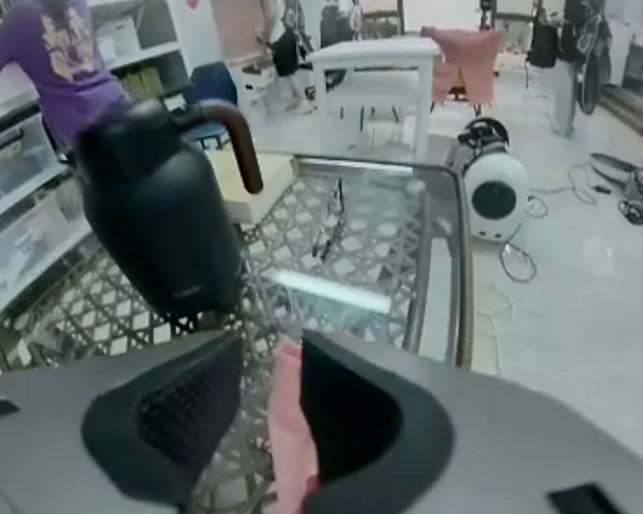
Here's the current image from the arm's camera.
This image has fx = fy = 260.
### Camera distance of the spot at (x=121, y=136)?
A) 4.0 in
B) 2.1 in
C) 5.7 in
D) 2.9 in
C

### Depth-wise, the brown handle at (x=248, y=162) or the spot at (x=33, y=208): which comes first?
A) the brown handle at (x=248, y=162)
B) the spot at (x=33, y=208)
A

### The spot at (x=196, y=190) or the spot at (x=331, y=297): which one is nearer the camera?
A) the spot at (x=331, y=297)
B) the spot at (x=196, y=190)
B

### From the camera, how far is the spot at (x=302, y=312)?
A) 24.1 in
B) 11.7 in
B

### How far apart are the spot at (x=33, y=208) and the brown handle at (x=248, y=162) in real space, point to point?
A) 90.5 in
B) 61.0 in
B

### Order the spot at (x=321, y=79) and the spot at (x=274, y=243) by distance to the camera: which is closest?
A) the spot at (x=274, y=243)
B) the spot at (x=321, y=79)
A

